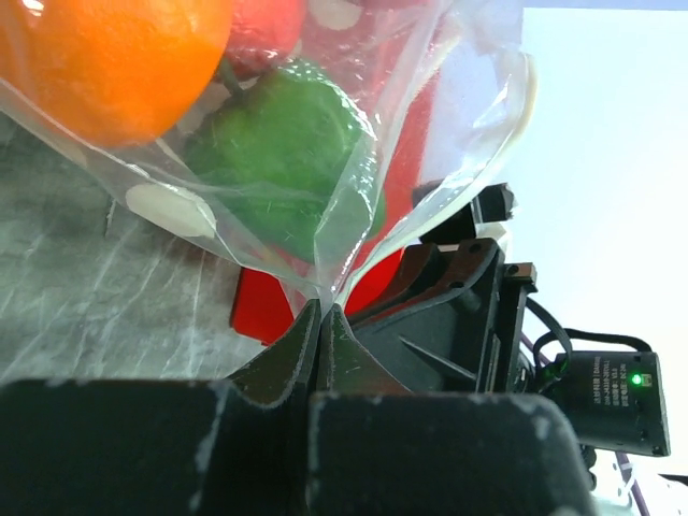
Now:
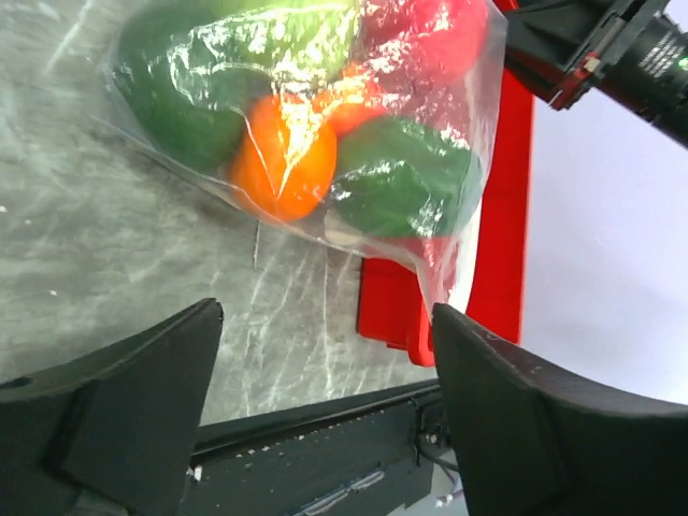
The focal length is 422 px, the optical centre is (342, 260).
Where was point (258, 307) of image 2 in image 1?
[104, 295]
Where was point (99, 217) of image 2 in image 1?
out of view
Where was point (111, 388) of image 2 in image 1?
on the gripper
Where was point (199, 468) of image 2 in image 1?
out of view
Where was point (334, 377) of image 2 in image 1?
hidden
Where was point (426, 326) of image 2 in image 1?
hidden
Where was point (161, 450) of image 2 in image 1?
on the gripper
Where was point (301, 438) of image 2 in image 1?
hidden
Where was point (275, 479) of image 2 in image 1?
out of view
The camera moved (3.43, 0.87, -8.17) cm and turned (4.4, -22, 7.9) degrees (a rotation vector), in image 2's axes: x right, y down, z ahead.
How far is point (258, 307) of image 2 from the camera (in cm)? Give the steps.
Match in image 1: (104, 295)
Lens distortion: small
With the camera's turn undone = (104, 295) rotated by (-4.4, 22, -7.9) degrees = (293, 340)
Disparity in x = 293 - 258 = 35 px
Pixels from centre = 293 - 342 = -49 px
Depth = (focal length · move right - pixels from centre · move ahead) / disparity = (422 · 3.43 - (-49) · (-8.17)) / 35 = (1447.46 - 400.33) / 35 = 1047.13 / 35 = 29.9 cm
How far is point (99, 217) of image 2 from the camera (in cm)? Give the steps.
Match in image 1: out of view, so can't triangulate
Depth ≈ 22.2 cm
